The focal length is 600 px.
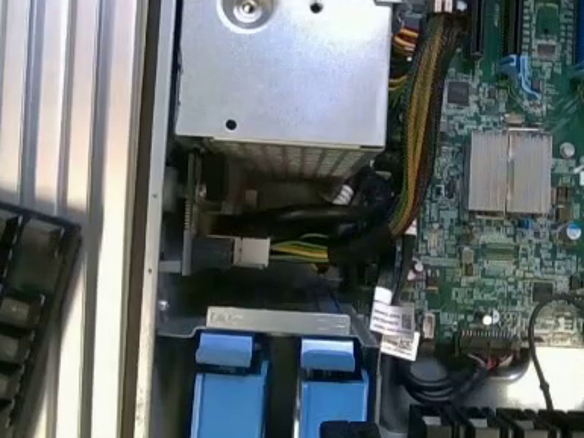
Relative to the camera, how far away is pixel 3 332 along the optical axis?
307 millimetres

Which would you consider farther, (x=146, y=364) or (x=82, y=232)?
(x=82, y=232)

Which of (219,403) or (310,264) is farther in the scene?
(310,264)

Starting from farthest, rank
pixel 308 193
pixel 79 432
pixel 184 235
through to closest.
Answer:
1. pixel 79 432
2. pixel 308 193
3. pixel 184 235

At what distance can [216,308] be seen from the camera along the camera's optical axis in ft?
0.600

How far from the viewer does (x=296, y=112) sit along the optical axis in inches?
6.87

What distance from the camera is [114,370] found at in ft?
1.129

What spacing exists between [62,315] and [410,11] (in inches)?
10.13

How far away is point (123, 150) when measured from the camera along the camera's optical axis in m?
0.345

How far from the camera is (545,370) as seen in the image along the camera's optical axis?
0.326m

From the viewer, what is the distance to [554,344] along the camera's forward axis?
12.49 inches

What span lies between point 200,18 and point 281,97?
0.033 meters

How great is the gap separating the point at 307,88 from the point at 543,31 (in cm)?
20.4

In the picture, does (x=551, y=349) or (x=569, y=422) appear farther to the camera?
(x=551, y=349)

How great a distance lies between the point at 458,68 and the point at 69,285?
0.248m

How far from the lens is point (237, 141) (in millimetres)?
177

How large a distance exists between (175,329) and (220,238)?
0.034 metres

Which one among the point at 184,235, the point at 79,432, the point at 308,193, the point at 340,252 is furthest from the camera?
the point at 79,432

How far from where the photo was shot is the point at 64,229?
0.317 metres

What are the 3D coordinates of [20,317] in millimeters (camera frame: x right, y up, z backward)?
(-138, -50, -305)

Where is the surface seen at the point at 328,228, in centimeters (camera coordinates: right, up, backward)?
(1.6, -0.4, -25.8)

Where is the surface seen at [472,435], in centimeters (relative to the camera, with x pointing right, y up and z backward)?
(7.4, -8.9, -24.4)
